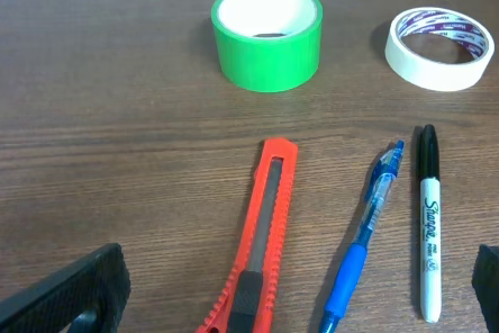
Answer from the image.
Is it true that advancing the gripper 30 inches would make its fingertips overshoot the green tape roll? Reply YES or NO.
YES
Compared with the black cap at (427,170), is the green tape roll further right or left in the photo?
left
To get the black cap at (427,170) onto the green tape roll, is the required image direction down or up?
up
